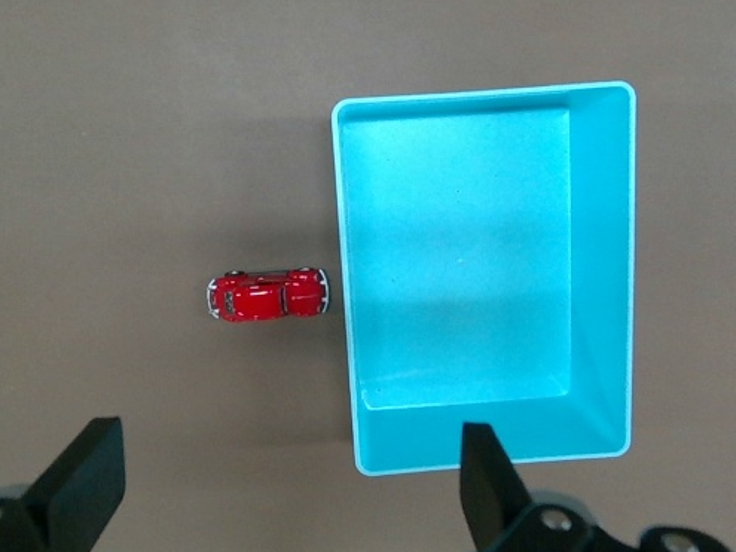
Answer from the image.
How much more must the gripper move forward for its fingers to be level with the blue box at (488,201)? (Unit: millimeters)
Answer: about 401 millimeters
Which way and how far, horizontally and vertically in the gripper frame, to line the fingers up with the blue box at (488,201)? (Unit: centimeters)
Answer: right by 16.4 centimeters, then up by 3.8 centimeters
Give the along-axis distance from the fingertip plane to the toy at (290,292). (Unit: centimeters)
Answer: about 37.3 centimeters
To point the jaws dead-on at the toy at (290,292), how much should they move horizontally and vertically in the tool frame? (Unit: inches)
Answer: left by 1.1 inches, then down by 1.8 inches
